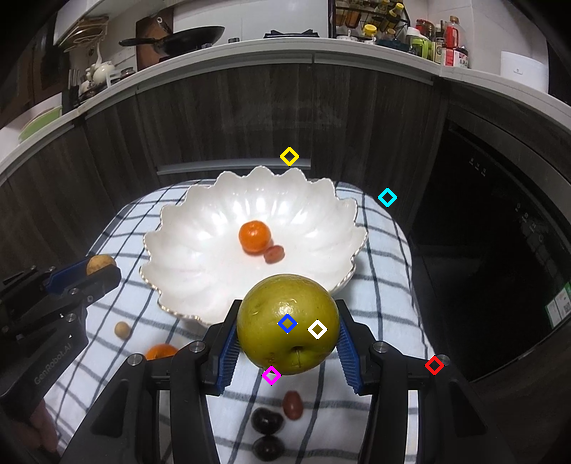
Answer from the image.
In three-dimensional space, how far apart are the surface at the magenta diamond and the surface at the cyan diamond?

About 711 millimetres.

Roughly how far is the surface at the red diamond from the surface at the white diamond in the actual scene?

About 48 millimetres.

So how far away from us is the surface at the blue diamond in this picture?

About 79 millimetres.

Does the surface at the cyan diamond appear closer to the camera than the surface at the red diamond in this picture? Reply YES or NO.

NO.

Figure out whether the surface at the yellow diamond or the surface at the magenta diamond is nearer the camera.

The surface at the magenta diamond.

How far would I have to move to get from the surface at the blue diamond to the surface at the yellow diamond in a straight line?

About 656 millimetres.

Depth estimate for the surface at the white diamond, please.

About 81 millimetres.

